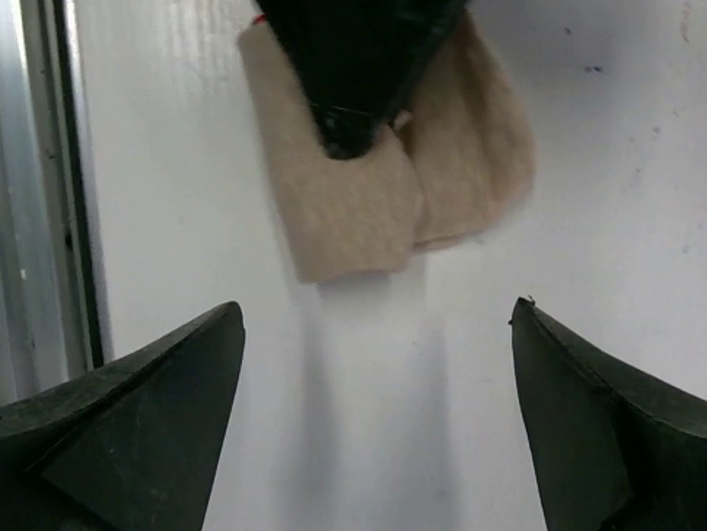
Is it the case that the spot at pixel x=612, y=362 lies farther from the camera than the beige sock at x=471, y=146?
no

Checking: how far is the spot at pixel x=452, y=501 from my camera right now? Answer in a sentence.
The spot at pixel x=452, y=501 lies at roughly 9.0 inches from the camera.

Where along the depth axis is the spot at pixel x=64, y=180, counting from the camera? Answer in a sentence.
The camera is separated from the spot at pixel x=64, y=180 by 8.2 inches.

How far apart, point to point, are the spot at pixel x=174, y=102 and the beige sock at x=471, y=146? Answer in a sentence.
In the real scene, the spot at pixel x=174, y=102 and the beige sock at x=471, y=146 are separated by 4.1 inches, point to point.

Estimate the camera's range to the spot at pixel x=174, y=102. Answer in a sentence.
The distance from the camera to the spot at pixel x=174, y=102 is 7.9 inches.

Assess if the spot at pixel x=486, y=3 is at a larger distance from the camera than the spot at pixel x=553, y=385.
yes

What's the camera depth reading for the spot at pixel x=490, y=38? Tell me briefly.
The spot at pixel x=490, y=38 sits 7.8 inches from the camera.

